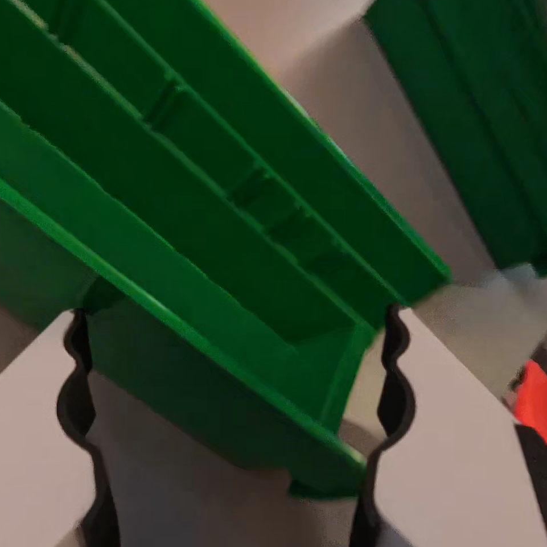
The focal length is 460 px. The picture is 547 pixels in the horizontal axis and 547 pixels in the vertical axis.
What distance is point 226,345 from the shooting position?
9.19 inches

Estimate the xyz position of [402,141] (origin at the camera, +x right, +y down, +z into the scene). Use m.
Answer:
(0.108, -0.105, 0.430)

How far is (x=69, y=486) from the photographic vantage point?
67 mm

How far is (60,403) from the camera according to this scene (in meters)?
0.085

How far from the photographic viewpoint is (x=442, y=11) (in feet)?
1.350

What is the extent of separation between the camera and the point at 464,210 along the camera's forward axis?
0.457m

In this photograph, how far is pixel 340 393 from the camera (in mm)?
210

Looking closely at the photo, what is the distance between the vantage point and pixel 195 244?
0.232 m

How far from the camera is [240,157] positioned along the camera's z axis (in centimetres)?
19.7

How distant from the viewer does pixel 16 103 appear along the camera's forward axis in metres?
0.208

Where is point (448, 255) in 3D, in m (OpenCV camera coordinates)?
(0.148, -0.009, 0.415)

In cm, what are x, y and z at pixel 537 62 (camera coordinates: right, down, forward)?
(18.8, -14.4, 38.2)

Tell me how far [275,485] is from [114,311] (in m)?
0.152
